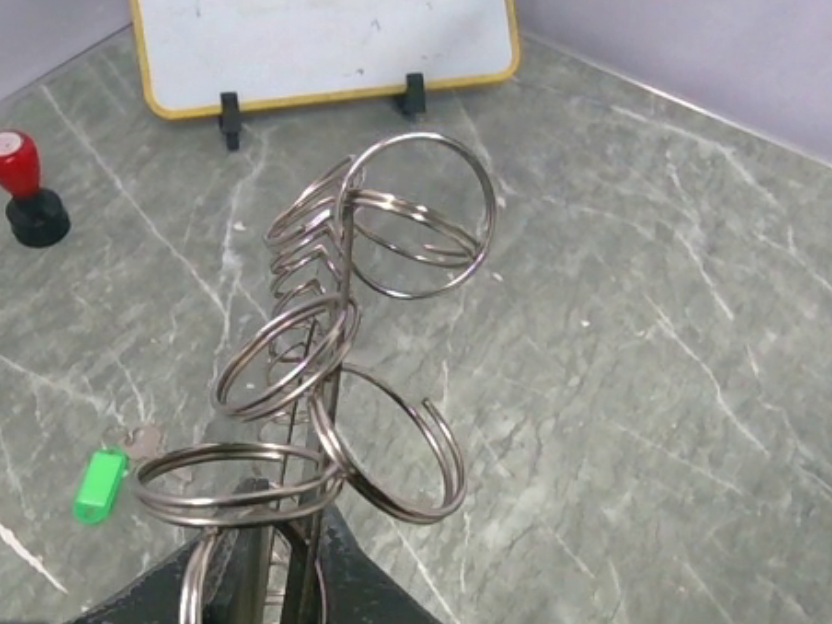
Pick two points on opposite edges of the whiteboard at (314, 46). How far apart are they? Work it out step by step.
True span ≈ 29.9 cm
Endpoints: (138, 46), (518, 46)
Span in pixels = 518 - 138 = 380 px
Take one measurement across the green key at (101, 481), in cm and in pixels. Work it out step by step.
True span ≈ 4.6 cm
Endpoints: (85, 521), (115, 448)
Span in pixels = sqrt((115 - 85)^2 + (521 - 448)^2) = 79 px
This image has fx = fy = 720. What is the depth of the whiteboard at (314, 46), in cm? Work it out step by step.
Depth = focal length * true span / span in pixels = 720 * 29.9 / 380 = 56.7 cm
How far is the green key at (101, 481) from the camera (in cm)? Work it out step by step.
Depth = focal length * true span / span in pixels = 720 * 4.6 / 79 = 41.9 cm
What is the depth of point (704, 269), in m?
0.499
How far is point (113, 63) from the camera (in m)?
0.636
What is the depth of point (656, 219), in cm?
52.4
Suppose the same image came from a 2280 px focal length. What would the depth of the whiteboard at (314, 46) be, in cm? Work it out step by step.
Depth = focal length * true span / span in pixels = 2280 * 29.9 / 380 = 179.4 cm
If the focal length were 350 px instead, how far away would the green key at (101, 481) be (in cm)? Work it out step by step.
Depth = focal length * true span / span in pixels = 350 * 4.6 / 79 = 20.4 cm
